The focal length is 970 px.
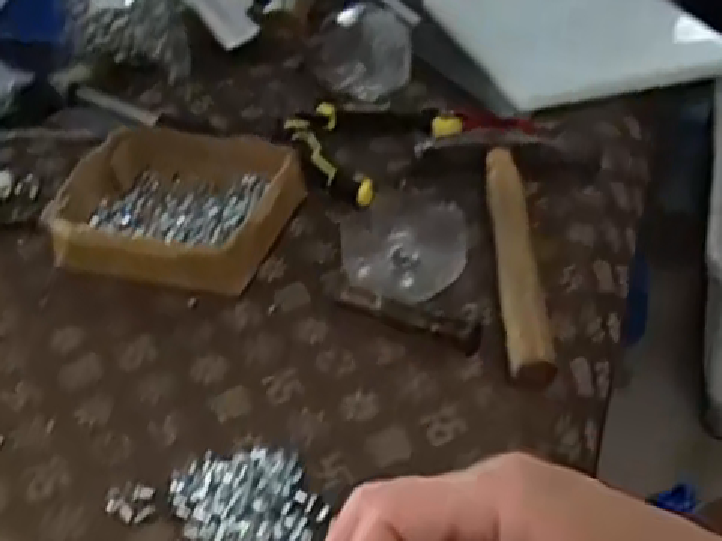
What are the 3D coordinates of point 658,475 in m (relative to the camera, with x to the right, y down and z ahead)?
(0.436, 0.302, 1.407)

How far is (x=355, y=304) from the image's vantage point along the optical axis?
0.57 metres

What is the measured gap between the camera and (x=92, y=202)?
644mm

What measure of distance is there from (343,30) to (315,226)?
19.0 centimetres

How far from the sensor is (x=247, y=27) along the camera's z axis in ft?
2.64

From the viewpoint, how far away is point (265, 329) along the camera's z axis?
57.1 cm

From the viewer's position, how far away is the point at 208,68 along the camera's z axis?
0.84 metres

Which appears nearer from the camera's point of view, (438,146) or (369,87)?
(438,146)

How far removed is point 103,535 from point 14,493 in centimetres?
5.9

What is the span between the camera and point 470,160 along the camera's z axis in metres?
0.67

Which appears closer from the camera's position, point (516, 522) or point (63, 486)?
point (516, 522)

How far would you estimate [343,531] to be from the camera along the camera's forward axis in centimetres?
32.8

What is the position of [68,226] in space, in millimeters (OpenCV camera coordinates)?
(-178, -27, 600)

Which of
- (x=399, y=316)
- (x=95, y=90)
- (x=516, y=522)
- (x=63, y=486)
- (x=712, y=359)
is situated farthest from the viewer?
(x=712, y=359)

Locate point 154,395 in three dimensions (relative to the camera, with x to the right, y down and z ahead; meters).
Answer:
(-0.112, 0.068, 0.532)

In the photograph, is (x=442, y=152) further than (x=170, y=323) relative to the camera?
Yes

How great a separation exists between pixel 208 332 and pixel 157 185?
0.15 metres

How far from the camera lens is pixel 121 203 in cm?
66.5

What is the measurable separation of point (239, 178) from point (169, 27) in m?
0.20

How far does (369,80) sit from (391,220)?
209 millimetres

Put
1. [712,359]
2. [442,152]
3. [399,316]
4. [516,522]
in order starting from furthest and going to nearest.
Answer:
1. [712,359]
2. [442,152]
3. [399,316]
4. [516,522]

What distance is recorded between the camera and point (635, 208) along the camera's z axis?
2.301 feet

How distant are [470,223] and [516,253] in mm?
48
